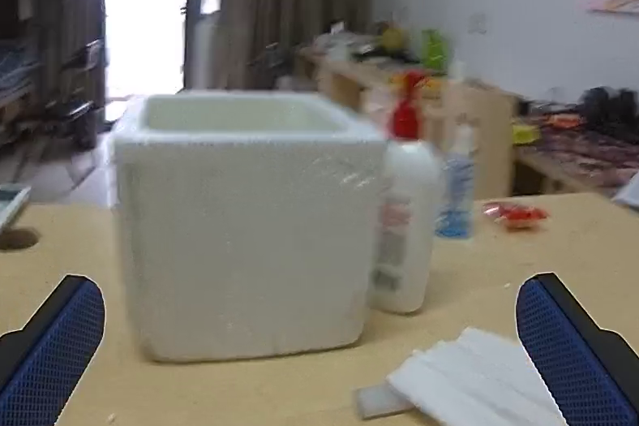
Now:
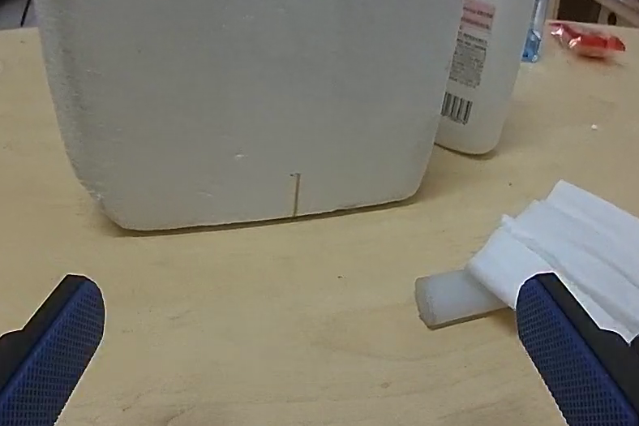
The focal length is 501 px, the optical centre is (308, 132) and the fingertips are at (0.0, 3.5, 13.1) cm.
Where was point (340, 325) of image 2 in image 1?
[302, 421]
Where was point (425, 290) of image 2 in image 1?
[358, 396]
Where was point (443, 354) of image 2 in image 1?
out of view
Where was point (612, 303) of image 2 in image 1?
[495, 403]
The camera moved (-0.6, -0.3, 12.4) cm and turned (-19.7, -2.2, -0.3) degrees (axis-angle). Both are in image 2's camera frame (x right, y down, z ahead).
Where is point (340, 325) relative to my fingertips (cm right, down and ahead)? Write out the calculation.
Same point in image 1: (302, 421)
Lens distortion: too large to triangulate
Depth: about 19.0 cm
Right of the camera: about 1.3 cm
Down from the camera: about 7.7 cm
From the fingertips = (right, down, depth) - fingertips = (1.3, 7.7, 19.0) - (0.0, 3.5, 13.1) = (1.3, 4.2, 5.9) cm
If I closed now, would that point be between the fingertips? no
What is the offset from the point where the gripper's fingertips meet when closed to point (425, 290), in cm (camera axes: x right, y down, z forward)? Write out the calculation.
Same point in image 1: (358, 396)
Lens distortion: too large to triangulate
Depth: about 19.4 cm
Right of the camera: about 4.8 cm
Down from the camera: about 6.5 cm
From the fingertips = (right, down, depth) - fingertips = (4.8, 6.5, 19.4) - (0.0, 3.5, 13.1) = (4.8, 3.0, 6.3) cm
If I closed now, would that point be between the fingertips? no
